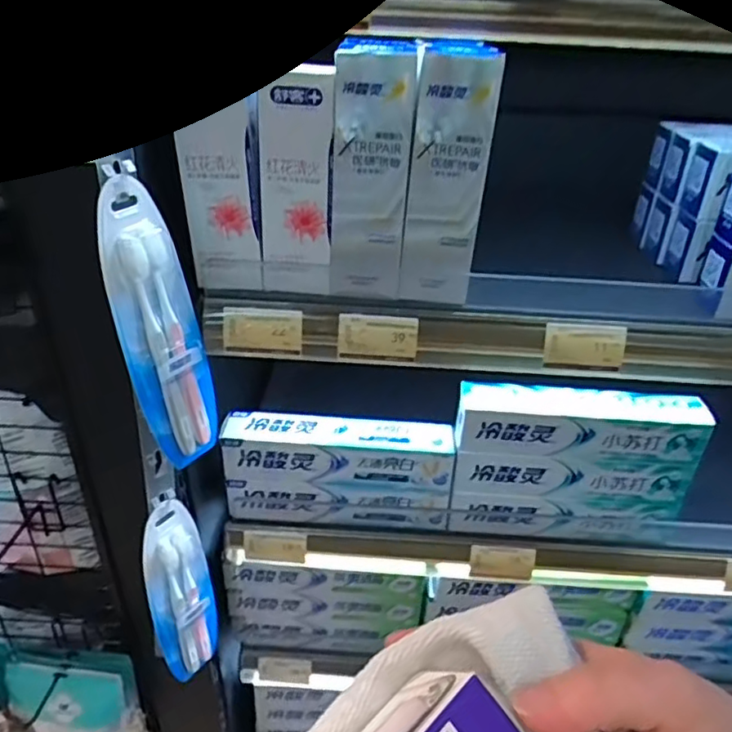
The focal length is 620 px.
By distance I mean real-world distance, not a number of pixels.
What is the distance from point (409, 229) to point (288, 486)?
29.8cm

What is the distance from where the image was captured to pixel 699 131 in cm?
56.6

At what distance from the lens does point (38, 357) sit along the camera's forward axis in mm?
531

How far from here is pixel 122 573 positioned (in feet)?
2.157

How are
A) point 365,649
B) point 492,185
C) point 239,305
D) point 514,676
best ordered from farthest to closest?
point 492,185 → point 365,649 → point 239,305 → point 514,676

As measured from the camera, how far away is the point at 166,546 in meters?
0.593

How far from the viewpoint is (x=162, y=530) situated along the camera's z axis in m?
0.588

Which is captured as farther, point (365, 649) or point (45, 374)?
point (365, 649)

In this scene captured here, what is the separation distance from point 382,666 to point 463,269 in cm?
33.4

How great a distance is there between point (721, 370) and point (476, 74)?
1.099ft

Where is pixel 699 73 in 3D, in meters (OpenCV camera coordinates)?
(0.308, -0.270, 0.575)

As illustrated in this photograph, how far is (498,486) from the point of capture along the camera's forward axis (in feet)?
2.076

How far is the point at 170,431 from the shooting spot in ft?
1.670

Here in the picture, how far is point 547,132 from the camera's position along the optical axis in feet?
2.919

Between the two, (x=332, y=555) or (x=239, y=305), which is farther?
(x=332, y=555)

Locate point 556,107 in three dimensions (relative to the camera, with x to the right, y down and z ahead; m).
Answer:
(0.262, -0.356, 0.858)

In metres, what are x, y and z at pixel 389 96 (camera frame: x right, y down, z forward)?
(0.016, -0.190, 0.440)

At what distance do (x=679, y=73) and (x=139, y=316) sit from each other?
0.556 meters

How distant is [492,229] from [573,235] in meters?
0.199

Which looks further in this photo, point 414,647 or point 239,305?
point 239,305

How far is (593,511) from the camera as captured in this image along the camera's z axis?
644 mm

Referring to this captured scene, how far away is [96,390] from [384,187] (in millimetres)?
311

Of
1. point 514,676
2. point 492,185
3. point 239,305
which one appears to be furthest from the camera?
point 492,185
